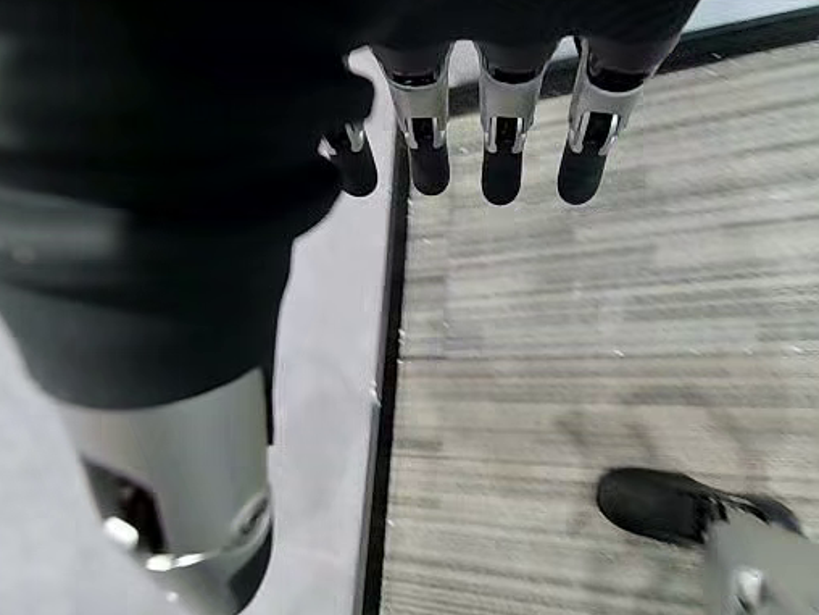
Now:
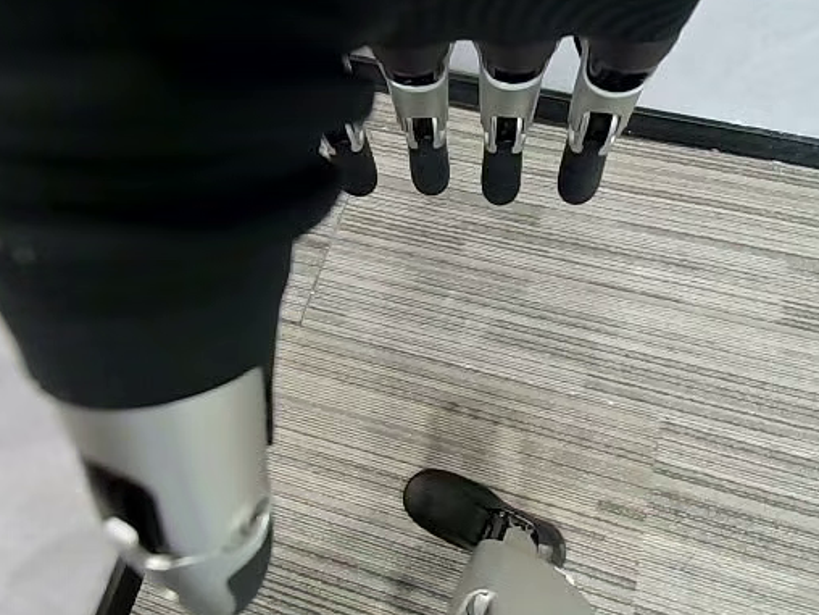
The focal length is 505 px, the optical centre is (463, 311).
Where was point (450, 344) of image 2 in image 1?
[593, 336]
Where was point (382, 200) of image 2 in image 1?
[481, 217]
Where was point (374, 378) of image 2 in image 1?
[528, 390]
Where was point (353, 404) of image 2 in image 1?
[516, 422]
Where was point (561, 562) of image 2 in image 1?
[804, 536]
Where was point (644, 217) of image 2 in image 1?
[764, 137]
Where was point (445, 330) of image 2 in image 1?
[583, 323]
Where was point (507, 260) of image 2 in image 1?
[624, 233]
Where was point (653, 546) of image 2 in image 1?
out of view
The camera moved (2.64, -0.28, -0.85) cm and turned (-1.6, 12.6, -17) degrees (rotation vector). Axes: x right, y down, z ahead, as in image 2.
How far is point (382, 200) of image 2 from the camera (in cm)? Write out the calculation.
Same point in image 1: (481, 217)
Lens distortion: small
With the camera's turn undone = (481, 217) rotated by (1.6, -12.6, 17) degrees = (400, 194)
Parallax in x = 400 - 382 = 18 px
Pixels from centre = 400 - 463 = -63 px
Depth = (focal length * move right - pixels from centre * move ahead) / parallax = (505 * 2.64 - (-63) * (-0.85)) / 18 = (1333.2 - 53.55) / 18 = 1279.65 / 18 = 71.1 cm
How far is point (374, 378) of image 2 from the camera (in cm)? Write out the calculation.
Same point in image 1: (528, 390)
Lens distortion: small
With the camera's turn undone = (528, 390) rotated by (1.6, -12.6, 17) degrees = (394, 375)
Parallax in x = 394 - 374 = 20 px
Pixels from centre = 394 - 463 = -69 px
Depth = (focal length * move right - pixels from centre * move ahead) / parallax = (505 * 2.64 - (-69) * (-0.85)) / 20 = (1333.2 - 58.65) / 20 = 1274.55 / 20 = 63.7 cm
